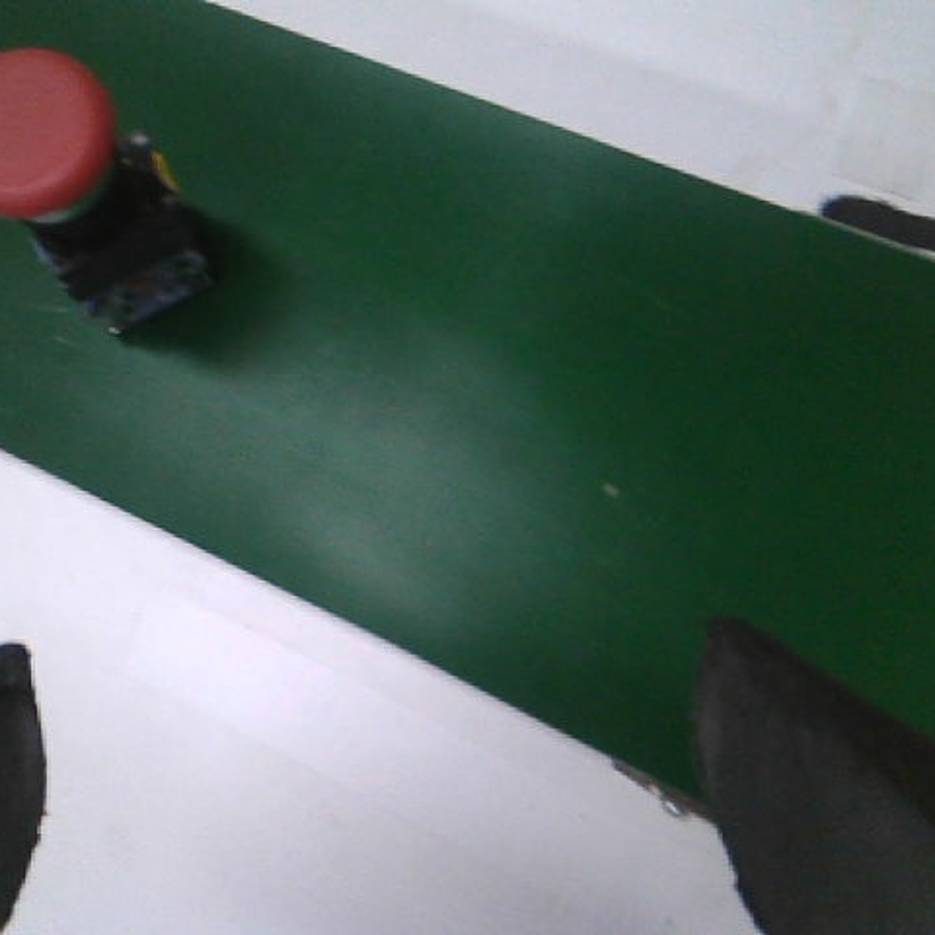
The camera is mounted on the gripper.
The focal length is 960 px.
Ignoring sideways offset, the long green belt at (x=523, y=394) is ahead of the fingertips along the tool axis by 0.14 m.
Relative to the jaws, the side-to-side position of the long green belt is 0.04 m right.
